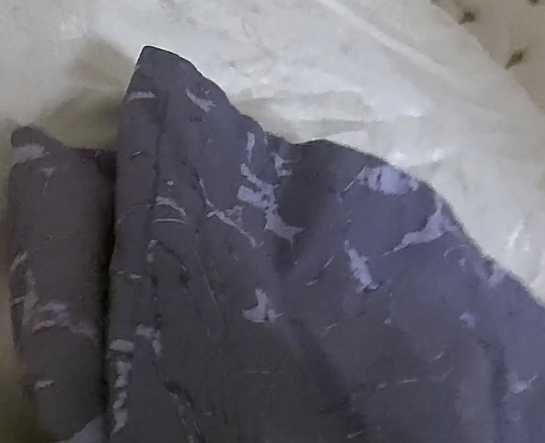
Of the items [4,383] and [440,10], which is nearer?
[4,383]

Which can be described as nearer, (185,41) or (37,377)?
(37,377)

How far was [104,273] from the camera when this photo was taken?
14.5 centimetres

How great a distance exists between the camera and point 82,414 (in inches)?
4.45

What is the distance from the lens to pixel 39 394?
0.113m

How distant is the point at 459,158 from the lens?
59.6 centimetres

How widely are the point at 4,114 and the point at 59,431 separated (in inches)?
5.39

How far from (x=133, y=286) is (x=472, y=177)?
511mm

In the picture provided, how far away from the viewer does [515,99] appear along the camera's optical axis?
3.565 feet

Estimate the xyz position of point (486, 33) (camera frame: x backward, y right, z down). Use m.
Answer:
(-1.310, 0.540, -0.506)

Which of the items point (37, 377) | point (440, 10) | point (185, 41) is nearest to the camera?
point (37, 377)

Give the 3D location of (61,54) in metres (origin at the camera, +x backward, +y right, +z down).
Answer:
(-0.251, -0.101, -0.085)

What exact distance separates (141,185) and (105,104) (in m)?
0.093

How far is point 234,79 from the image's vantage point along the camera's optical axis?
1.162 feet

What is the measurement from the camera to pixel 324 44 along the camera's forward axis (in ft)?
1.767

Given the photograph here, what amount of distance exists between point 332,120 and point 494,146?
0.473 meters

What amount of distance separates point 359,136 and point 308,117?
2.11 inches

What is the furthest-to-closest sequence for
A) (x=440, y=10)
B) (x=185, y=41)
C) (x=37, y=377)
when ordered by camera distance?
(x=440, y=10)
(x=185, y=41)
(x=37, y=377)

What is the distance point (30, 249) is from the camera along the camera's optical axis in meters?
0.140

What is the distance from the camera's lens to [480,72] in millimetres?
1049

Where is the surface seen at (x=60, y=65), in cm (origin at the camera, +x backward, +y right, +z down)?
(-24.4, -9.8, -7.8)

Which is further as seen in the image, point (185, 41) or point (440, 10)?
point (440, 10)

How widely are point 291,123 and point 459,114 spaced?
49.2cm
